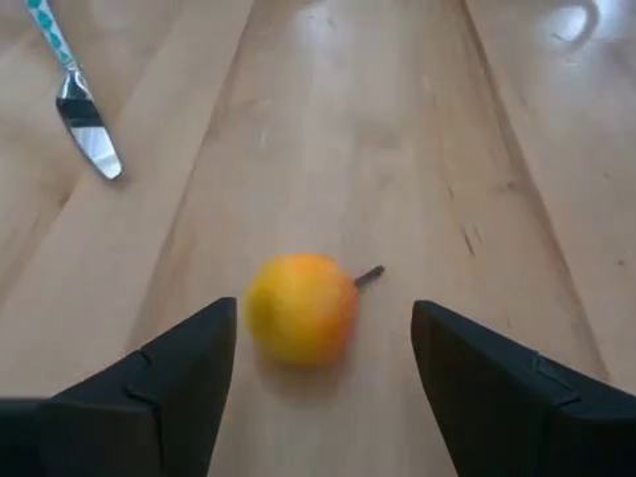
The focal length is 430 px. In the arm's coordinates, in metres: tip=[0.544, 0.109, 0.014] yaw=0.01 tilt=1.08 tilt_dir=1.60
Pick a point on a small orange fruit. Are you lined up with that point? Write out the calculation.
Small orange fruit: at (302, 308)
Where the gripper would land if lowered vertically: (332, 327)
Error right in the picture ≈ -0.007 m
Error up in the picture ≈ 0.005 m
Picture right, in the arm's axes = (cos(yaw), sin(yaw)) = (cos(0.01), sin(0.01)) = (1.000, 0.010)
Picture up, in the arm's axes = (-sin(yaw), cos(yaw)) = (-0.010, 1.000)
Move = error right · picture right + error up · picture up = -0.007 · (1.000, 0.010) + 0.005 · (-0.010, 1.000) = (-0.007, 0.005) m
Target = tip + move = (0.544, 0.109) + (-0.007, 0.005) = (0.537, 0.114) m
Distance to move = √((-0.007)² + 0.005²) = 0.009 m
Lined up (within 0.02 m)? 0.009 < 0.02, so yes
